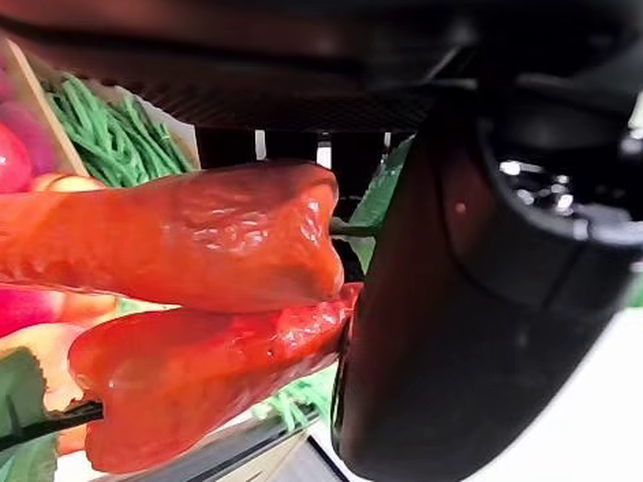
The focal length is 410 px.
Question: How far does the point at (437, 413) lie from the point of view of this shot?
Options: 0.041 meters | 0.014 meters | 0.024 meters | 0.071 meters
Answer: 0.071 meters

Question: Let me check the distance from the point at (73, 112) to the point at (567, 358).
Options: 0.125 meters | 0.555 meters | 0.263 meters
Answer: 0.555 meters

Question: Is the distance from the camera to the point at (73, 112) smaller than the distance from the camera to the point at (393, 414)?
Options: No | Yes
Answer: No

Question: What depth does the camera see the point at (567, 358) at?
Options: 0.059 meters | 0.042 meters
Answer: 0.059 meters

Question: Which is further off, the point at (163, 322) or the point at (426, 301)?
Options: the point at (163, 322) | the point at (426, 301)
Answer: the point at (163, 322)

